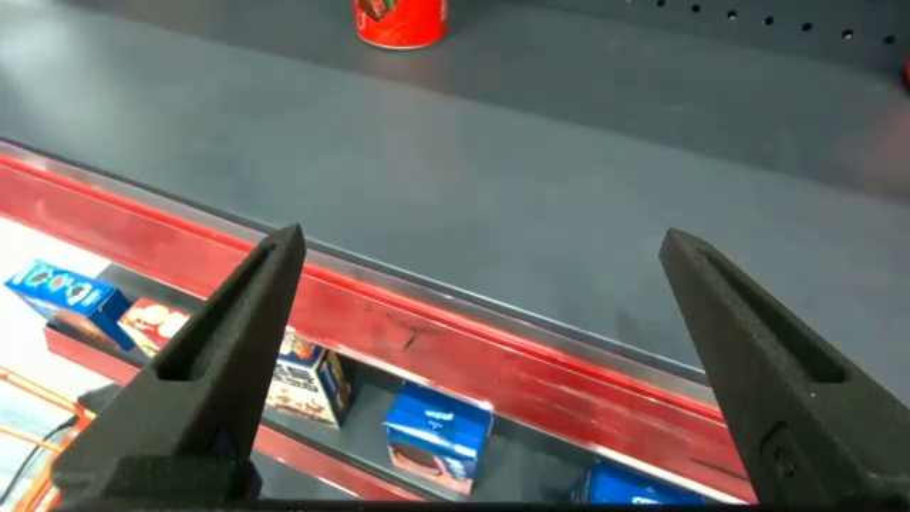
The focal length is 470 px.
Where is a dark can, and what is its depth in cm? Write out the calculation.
Location: (400, 23)
Edge pixels: (356, 24), (445, 24)
Size in the image = 445 - 356 = 89 px
Actual size: about 5.9 cm
Distance from the camera = focal length * actual size / size in the image = 470 * 5.9 / 89 = 31.2 cm
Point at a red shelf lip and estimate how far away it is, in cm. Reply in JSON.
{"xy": [649, 427], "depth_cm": 17.2}
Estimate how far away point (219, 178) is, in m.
0.218
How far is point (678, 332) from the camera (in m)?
0.176
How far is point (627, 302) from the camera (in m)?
0.184
